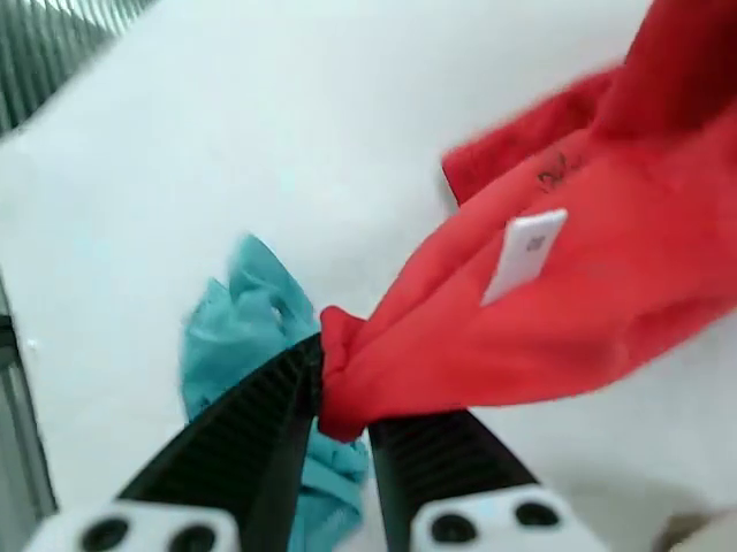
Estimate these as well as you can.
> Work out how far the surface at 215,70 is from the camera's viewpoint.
approx. 43.9 cm
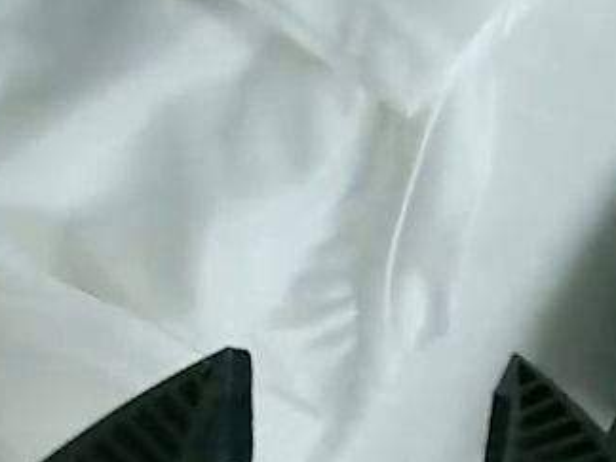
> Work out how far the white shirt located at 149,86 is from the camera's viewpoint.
approx. 20.9 cm
